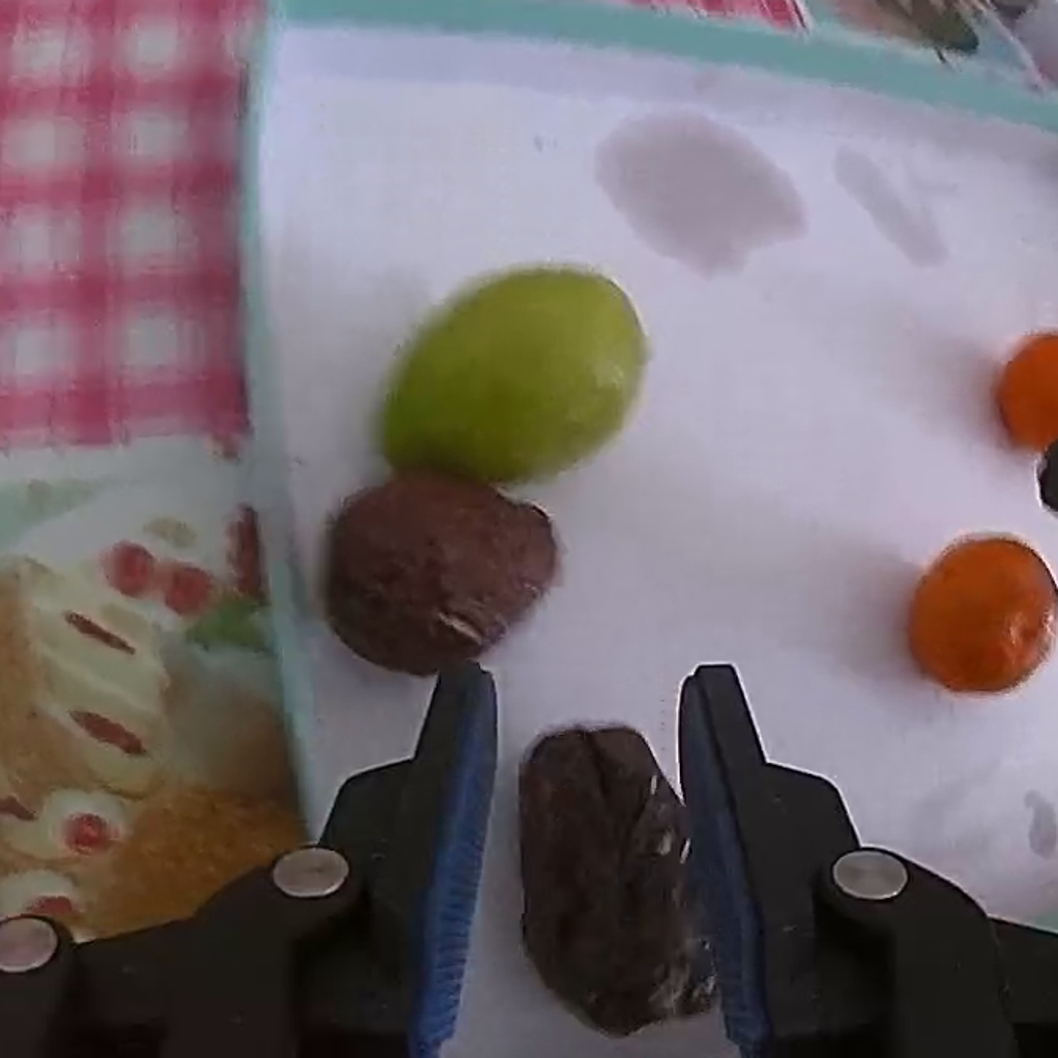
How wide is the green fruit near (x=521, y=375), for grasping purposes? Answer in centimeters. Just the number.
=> 4.3
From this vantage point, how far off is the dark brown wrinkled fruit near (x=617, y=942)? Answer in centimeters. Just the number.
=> 13.5
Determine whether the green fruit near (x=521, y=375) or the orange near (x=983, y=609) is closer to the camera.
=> green fruit
